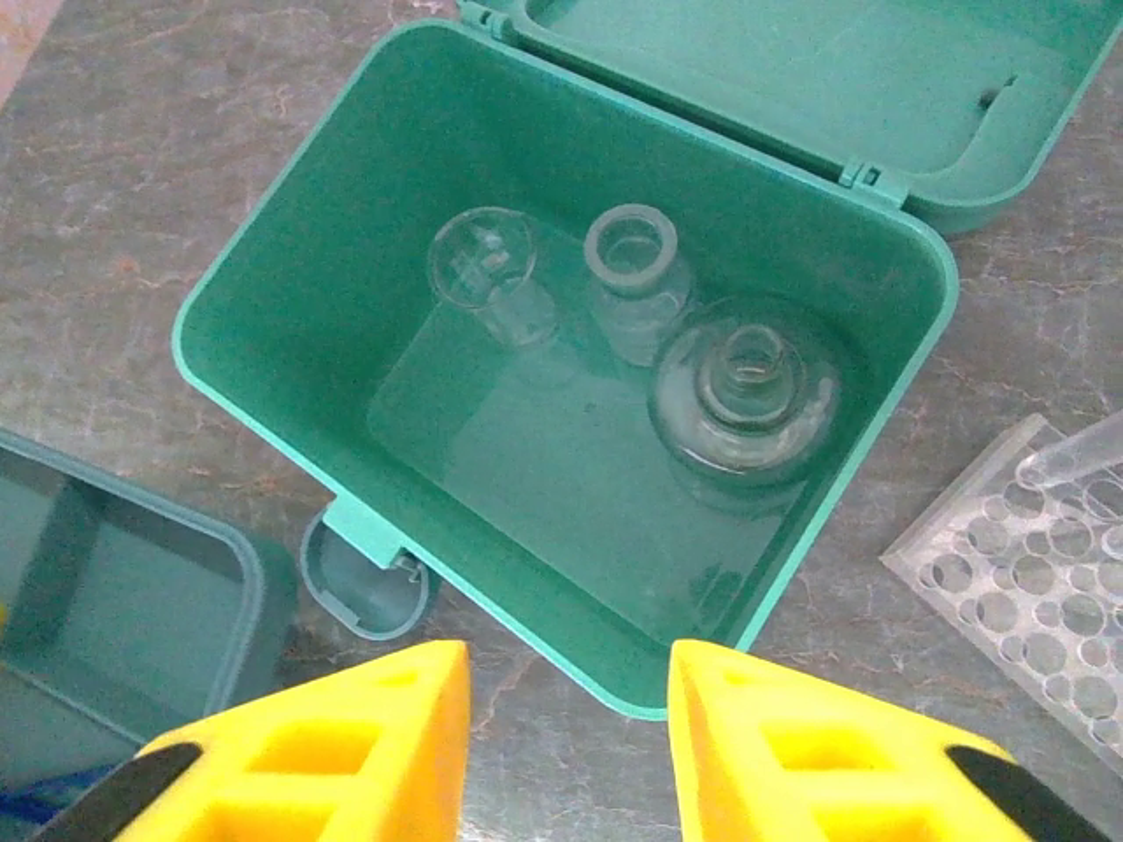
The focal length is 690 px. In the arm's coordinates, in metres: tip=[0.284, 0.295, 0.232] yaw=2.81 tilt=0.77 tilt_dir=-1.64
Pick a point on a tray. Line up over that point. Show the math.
Tray: pixel (106, 595)
Spot straight below the gripper: (693, 633)
Offset right in the picture ≈ -0.287 m
Offset up in the picture ≈ 0.016 m
Picture right, in the arm's axes = (cos(yaw), sin(yaw)) = (cos(2.81), sin(2.81)) = (-0.946, 0.326)
Picture up, in the arm's axes = (-sin(yaw), cos(yaw)) = (-0.326, -0.946)
Move = offset right · picture right + offset up · picture up = -0.287 · (-0.946, 0.326) + 0.016 · (-0.326, -0.946) = (0.266, -0.109) m
Target = tip + move = (0.284, 0.295) + (0.266, -0.109) = (0.550, 0.186) m
Distance to move = √(0.266² + (-0.109)²) = 0.287 m
Already lined up (within 0.02 m)? 0.287 ≥ 0.02, so no
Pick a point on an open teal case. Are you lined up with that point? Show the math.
Open teal case: pixel (281, 228)
Spot straight below the gripper: (693, 633)
Offset right in the picture ≈ -0.132 m
Offset up in the picture ≈ 0.144 m
Picture right, in the arm's axes = (cos(yaw), sin(yaw)) = (cos(2.81), sin(2.81)) = (-0.946, 0.326)
Picture up, in the arm's axes = (-sin(yaw), cos(yaw)) = (-0.326, -0.946)
Move = offset right · picture right + offset up · picture up = -0.132 · (-0.946, 0.326) + 0.144 · (-0.326, -0.946) = (0.078, -0.179) m
Target = tip + move = (0.284, 0.295) + (0.078, -0.179) = (0.362, 0.116) m
Distance to move = √(0.078² + (-0.179)²) = 0.195 m
Lined up (within 0.02 m)? 0.195 ≥ 0.02, so no
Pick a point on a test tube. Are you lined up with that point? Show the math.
Test tube: pixel (1080, 453)
Spot straight below the gripper: (693, 633)
Offset right in the picture ≈ 0.137 m
Offset up in the picture ≈ 0.060 m
Picture right, in the arm's axes = (cos(yaw), sin(yaw)) = (cos(2.81), sin(2.81)) = (-0.946, 0.326)
Picture up, in the arm's axes = (-sin(yaw), cos(yaw)) = (-0.326, -0.946)
Move = offset right · picture right + offset up · picture up = 0.137 · (-0.946, 0.326) + 0.060 · (-0.326, -0.946) = (-0.149, -0.012) m
Target = tip + move = (0.284, 0.295) + (-0.149, -0.012) = (0.135, 0.283) m
Distance to move = √((-0.149)² + (-0.012)²) = 0.149 m
Lined up (within 0.02 m)? 0.149 ≥ 0.02, so no
